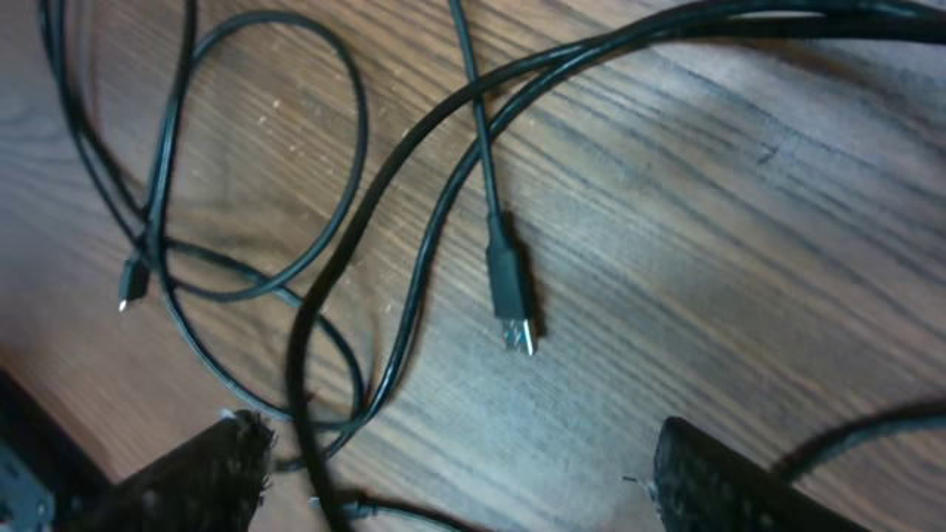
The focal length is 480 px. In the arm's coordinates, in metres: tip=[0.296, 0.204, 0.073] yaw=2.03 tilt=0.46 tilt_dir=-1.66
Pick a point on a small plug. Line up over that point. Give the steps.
Small plug: pixel (136, 274)
Going straight down, the gripper lands at: (559, 322)
Error right in the image ~ -0.224 m
Error up in the image ~ -0.003 m
Image right, in the arm's axes = (cos(yaw), sin(yaw)) = (cos(2.03), sin(2.03)) = (-0.443, 0.896)
Image up, in the arm's axes = (-sin(yaw), cos(yaw)) = (-0.896, -0.443)
Move = error right * image right + error up * image up = -0.224 * (-0.443, 0.896) + (-0.003) * (-0.896, -0.443) = (0.102, -0.199) m
Goal = tip + move = (0.296, 0.204) + (0.102, -0.199) = (0.398, 0.005) m
Distance to move = sqrt(0.102**2 + (-0.199)**2) = 0.224 m
Lined up already (within 0.02 m)? 0.224 >= 0.02, so no
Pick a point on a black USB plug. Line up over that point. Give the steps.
Black USB plug: pixel (510, 282)
Going straight down, the gripper lands at: (559, 322)
Error right in the image ~ -0.015 m
Error up in the image ~ 0.015 m
Image right, in the arm's axes = (cos(yaw), sin(yaw)) = (cos(2.03), sin(2.03)) = (-0.443, 0.896)
Image up, in the arm's axes = (-sin(yaw), cos(yaw)) = (-0.896, -0.443)
Move = error right * image right + error up * image up = -0.015 * (-0.443, 0.896) + 0.015 * (-0.896, -0.443) = (-0.007, -0.020) m
Goal = tip + move = (0.296, 0.204) + (-0.007, -0.020) = (0.289, 0.184) m
Distance to move = sqrt((-0.007)**2 + (-0.020)**2) = 0.021 m
Lined up already (within 0.02 m)? 0.021 >= 0.02, so no
